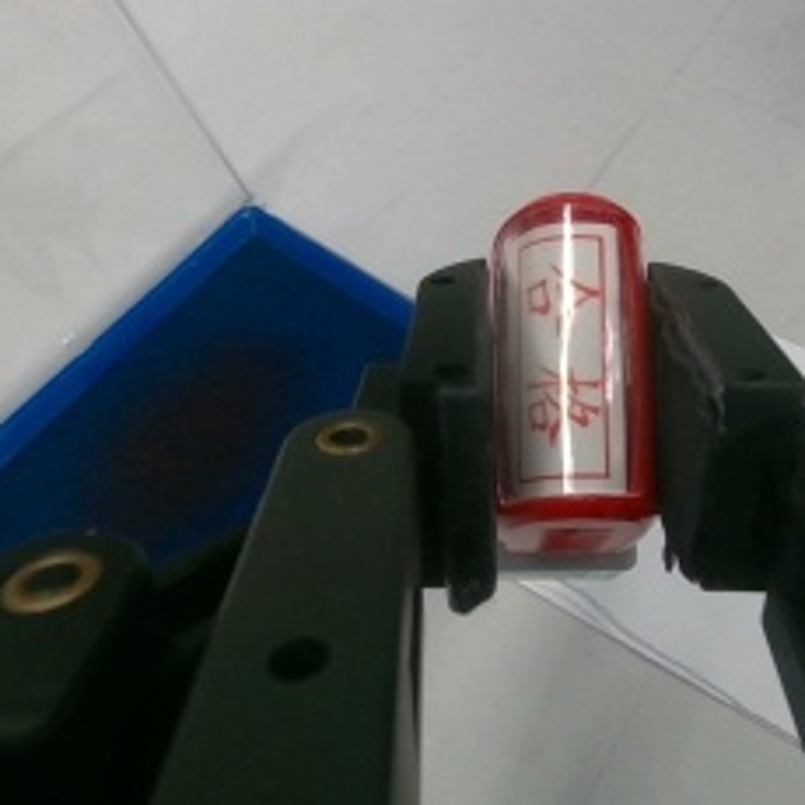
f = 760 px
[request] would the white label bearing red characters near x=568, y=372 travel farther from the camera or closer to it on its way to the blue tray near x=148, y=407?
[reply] farther
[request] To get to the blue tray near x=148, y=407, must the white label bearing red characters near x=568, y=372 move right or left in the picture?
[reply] left
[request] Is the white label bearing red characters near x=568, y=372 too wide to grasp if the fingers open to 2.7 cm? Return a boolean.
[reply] false
